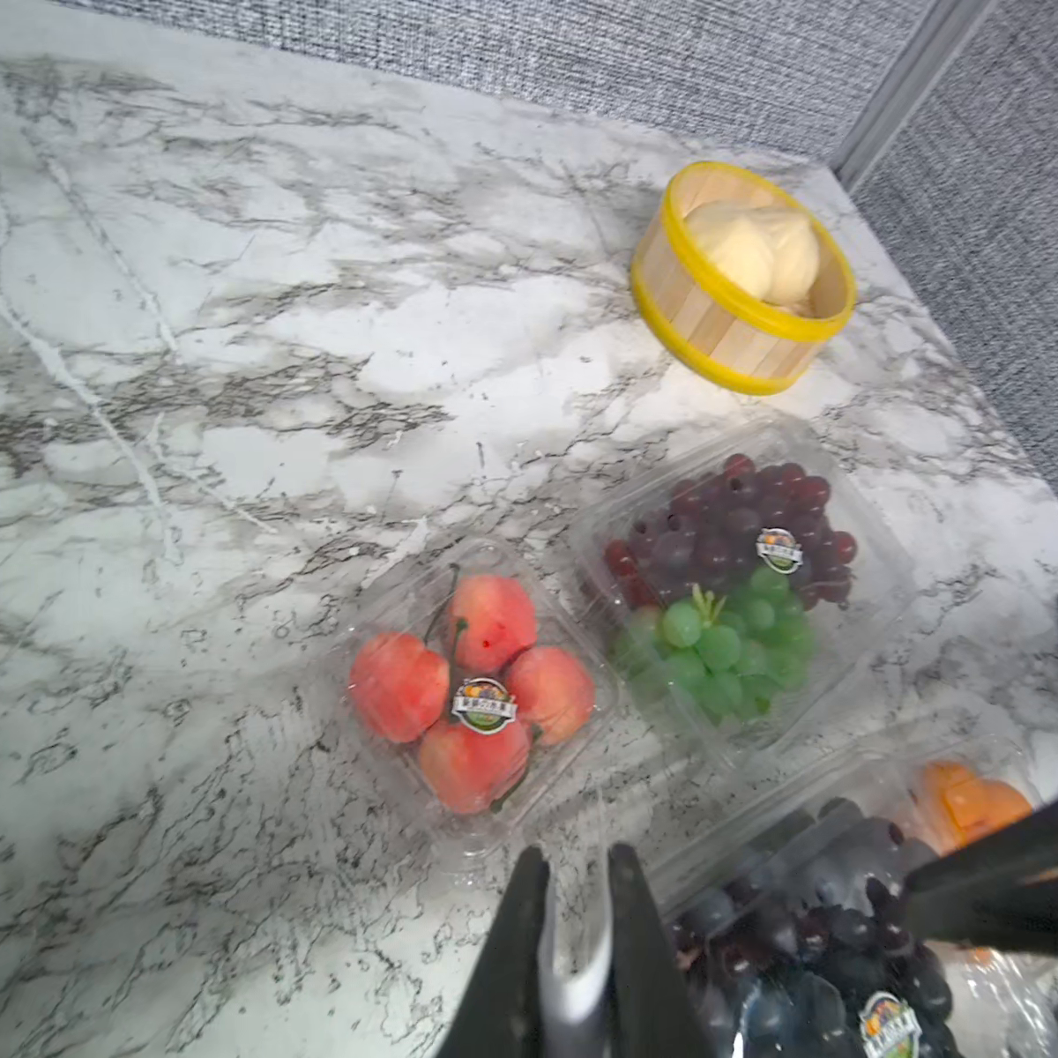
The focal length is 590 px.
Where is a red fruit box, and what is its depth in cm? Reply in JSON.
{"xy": [478, 689], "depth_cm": 23.1}
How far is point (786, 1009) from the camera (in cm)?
19.9
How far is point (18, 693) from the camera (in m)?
0.210
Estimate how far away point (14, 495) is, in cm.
23.6
